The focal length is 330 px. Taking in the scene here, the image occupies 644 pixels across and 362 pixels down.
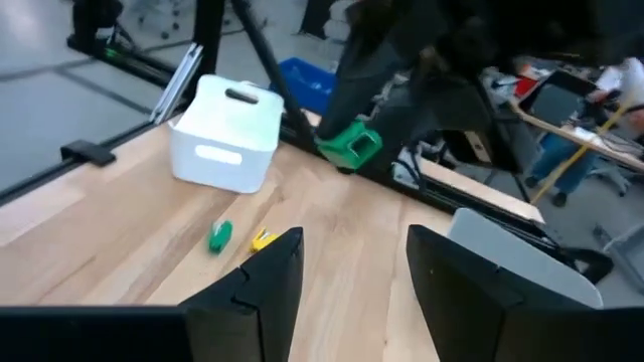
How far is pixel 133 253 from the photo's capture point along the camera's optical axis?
0.335 meters

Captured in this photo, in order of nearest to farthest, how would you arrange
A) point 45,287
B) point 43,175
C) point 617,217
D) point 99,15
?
point 45,287, point 43,175, point 99,15, point 617,217

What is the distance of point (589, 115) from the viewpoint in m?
1.954

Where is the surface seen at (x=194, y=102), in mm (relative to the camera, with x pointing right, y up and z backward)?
(-198, 125, -500)

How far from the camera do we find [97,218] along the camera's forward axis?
0.354m

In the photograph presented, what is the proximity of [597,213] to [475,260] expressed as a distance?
390.2 cm

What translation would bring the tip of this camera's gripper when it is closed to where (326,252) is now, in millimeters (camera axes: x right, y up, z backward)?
(-7, -72, -315)

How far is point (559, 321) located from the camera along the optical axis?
46mm

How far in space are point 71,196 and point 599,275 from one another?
81.0 cm

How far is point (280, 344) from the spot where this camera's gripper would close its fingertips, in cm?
4.5

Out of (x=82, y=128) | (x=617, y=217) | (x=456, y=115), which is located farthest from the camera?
(x=617, y=217)

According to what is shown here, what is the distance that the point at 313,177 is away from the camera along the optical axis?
21.66 inches

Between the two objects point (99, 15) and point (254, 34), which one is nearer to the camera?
point (254, 34)

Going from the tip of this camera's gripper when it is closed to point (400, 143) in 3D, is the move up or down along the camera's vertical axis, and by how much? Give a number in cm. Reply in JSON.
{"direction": "up", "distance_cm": 3.9}

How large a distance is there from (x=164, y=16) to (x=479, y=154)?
3.607 m

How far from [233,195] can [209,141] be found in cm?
8.8

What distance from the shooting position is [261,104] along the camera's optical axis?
22.07 inches

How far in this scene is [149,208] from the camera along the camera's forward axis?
388 millimetres

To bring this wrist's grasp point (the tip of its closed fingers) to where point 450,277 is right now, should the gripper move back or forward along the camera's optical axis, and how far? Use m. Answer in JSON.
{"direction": "back", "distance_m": 0.032}

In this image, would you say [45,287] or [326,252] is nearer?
[45,287]

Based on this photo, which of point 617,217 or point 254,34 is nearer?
point 254,34

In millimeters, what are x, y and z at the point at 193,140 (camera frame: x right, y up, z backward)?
(-159, 53, -398)

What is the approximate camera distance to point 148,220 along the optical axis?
1.224 feet

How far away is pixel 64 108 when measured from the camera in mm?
1779

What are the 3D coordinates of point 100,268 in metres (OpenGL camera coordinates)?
(-0.215, -0.082, -0.311)

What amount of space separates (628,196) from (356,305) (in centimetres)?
469.1

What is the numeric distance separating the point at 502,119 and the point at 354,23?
9.9 cm
